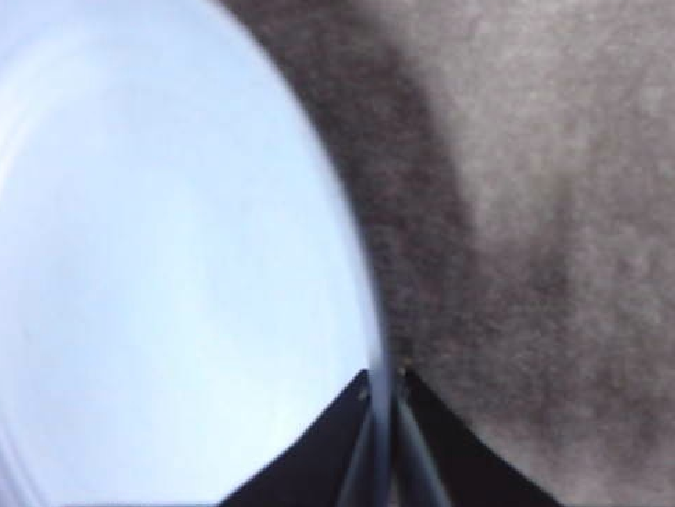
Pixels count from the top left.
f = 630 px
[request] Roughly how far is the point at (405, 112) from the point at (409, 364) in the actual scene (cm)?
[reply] 5.6
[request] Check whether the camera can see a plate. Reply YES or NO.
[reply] YES
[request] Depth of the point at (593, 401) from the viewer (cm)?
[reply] 11.6
